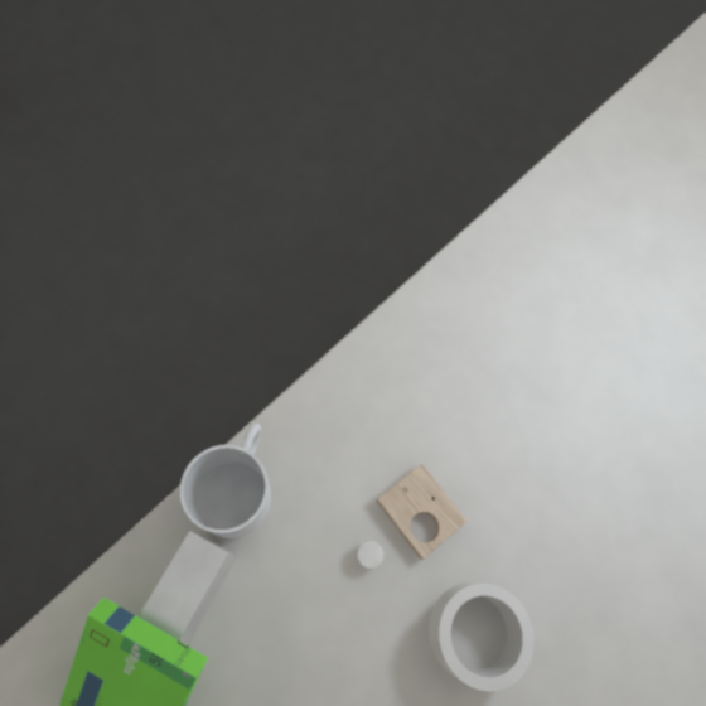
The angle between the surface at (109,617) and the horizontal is 44°.
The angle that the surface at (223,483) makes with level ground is 0°.
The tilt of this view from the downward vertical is 22°.
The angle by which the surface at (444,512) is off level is 0°.
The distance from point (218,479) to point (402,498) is 214 millimetres.
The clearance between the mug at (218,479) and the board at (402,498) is 122 millimetres.
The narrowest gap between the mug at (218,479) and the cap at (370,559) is 110 millimetres.
